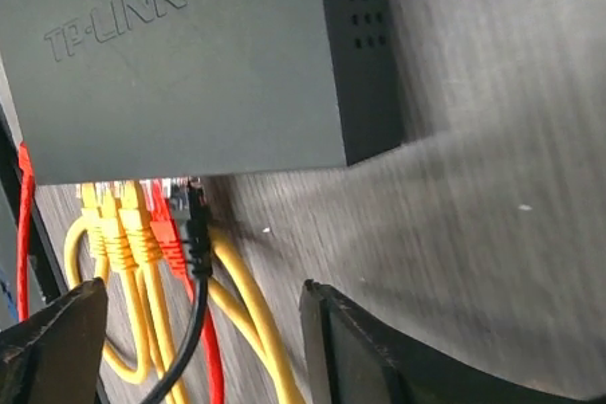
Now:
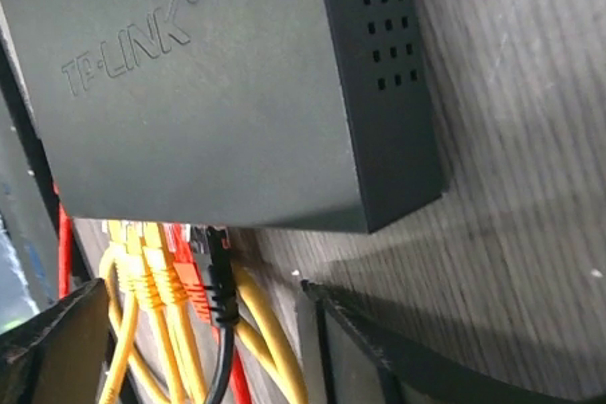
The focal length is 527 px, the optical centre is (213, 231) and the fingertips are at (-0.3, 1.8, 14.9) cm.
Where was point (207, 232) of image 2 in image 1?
[187, 189]
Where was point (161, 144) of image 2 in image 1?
[149, 103]
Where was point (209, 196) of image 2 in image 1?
[196, 149]
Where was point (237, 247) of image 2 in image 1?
[211, 209]
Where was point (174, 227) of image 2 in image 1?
[154, 185]
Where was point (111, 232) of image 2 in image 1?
[84, 199]
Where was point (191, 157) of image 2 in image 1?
[179, 113]
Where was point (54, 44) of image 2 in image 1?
[38, 13]
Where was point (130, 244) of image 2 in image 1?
[105, 208]
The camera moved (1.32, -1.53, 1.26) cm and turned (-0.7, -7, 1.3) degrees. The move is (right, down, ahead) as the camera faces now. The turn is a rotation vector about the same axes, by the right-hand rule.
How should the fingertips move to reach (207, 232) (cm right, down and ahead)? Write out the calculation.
In image 1: (187, 189)
Lens distortion: small
With the camera's turn undone = (187, 189) rotated by (0.7, 7, -1.3) degrees = (250, 182)
Disparity in y = 182 − 232 = -50 px
Pixels from centre = 182 − 231 = -49 px
Depth = (focal length × move down − pixels from centre × move ahead) / disparity = (527 × (-1.53) − (-49) × 1.26) / (-50) = (-806.31 − (-61.74)) / (-50) = -744.57 / (-50) = 14.9 cm
Right of the camera = (x − centre x) × depth / focal length = (207 − 213) × 14.9 / 527 = -0.2 cm
Down from the camera = (y − centre y) × depth / focal length = (232 − 231) × 14.9 / 527 = 0.0 cm
From the fingertips = (right, down, depth) − fingertips = (-0.2, 0.0, 14.9) − (-0.3, 1.8, 14.9) = (0.1, -1.8, 0.0) cm
Would closing now pinch that exact spot? maybe
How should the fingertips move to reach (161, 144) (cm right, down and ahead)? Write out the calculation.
In image 1: (149, 103)
Lens distortion: small
With the camera's turn undone = (149, 103) rotated by (0.7, 7, -1.3) degrees = (211, 98)
Disparity in x = 211 − 161 = 50 px
Pixels from centre = 211 − 213 = -2 px
Depth = (focal length × move right − pixels from centre × move ahead) / disparity = (527 × 1.32 − (-2) × 1.26) / 50 = (695.64 − (-2.52)) / 50 = 698.16 / 50 = 14.0 cm
Right of the camera = (x − centre x) × depth / focal length = (161 − 213) × 14.0 / 527 = -1.4 cm
Down from the camera = (y − centre y) × depth / focal length = (144 − 231) × 14.0 / 527 = -2.3 cm
From the fingertips = (right, down, depth) − fingertips = (-1.4, -2.3, 14.0) − (-0.3, 1.8, 14.9) = (-1.1, -4.1, -0.9) cm
Would closing now pinch that exact spot? no
